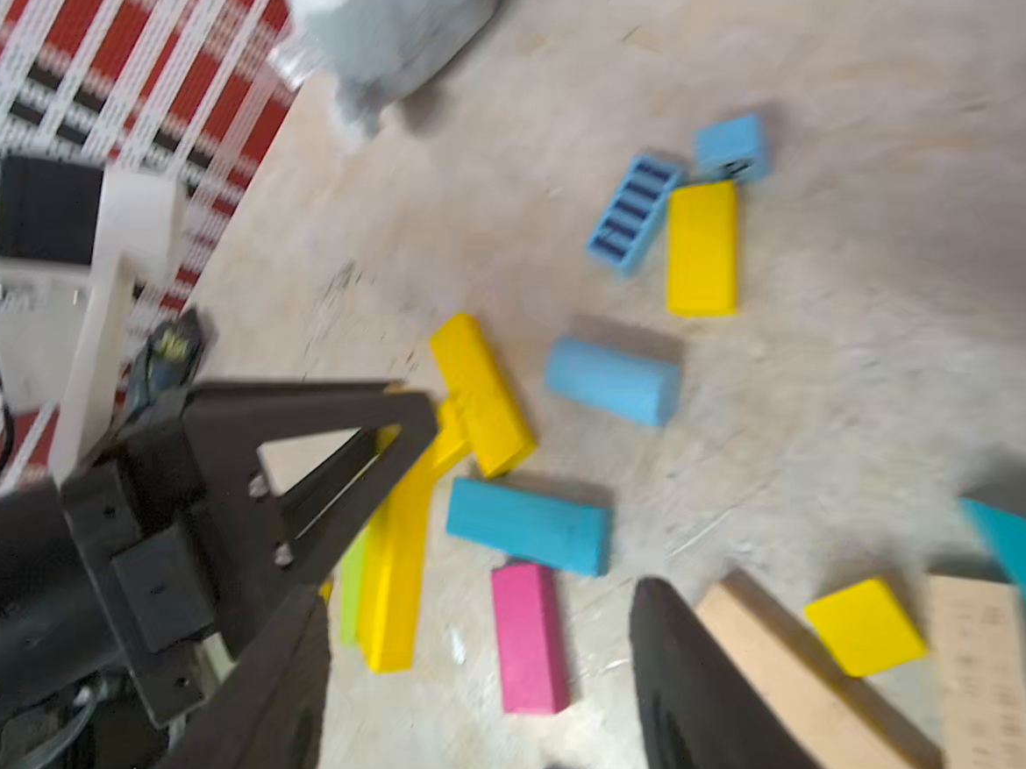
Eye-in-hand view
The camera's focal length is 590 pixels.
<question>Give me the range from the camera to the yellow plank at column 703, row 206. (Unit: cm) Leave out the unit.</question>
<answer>29.3</answer>
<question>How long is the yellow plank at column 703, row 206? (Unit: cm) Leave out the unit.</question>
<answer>6.3</answer>
